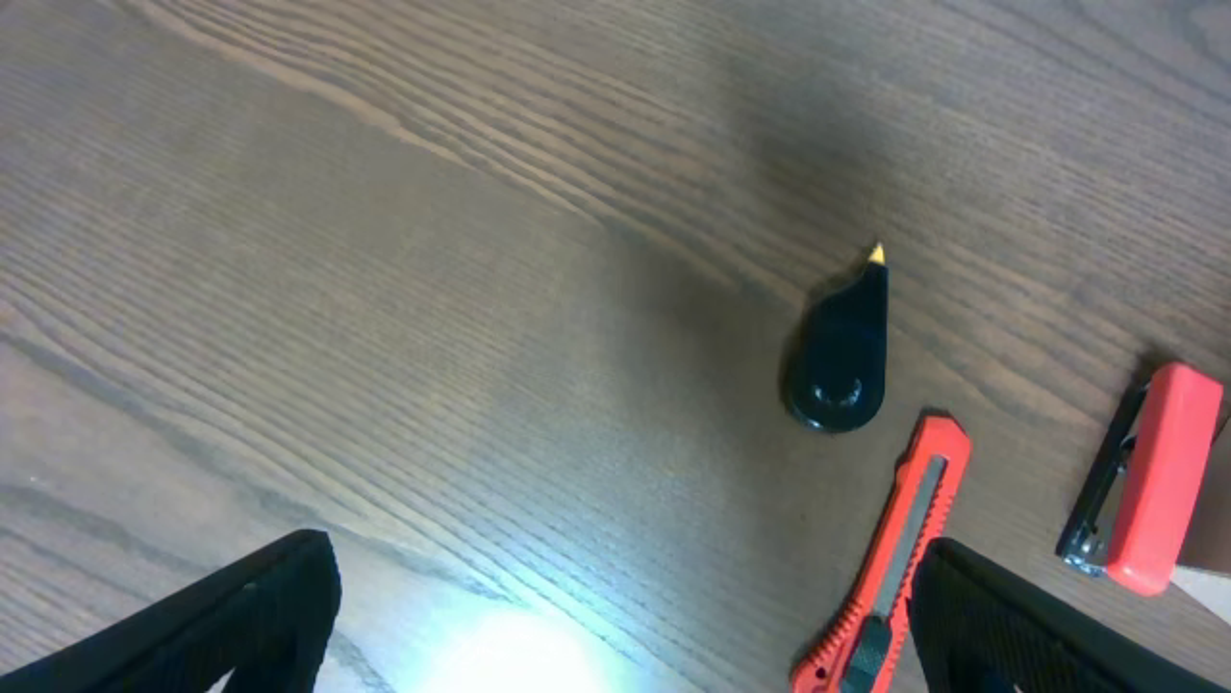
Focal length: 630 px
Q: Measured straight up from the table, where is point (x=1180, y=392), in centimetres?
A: 3.1 cm
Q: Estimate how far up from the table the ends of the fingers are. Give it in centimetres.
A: 20.8 cm
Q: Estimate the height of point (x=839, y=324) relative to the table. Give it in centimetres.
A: 1.7 cm
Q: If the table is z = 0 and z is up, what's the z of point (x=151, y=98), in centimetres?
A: 0.0 cm
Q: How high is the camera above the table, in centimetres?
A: 30.7 cm
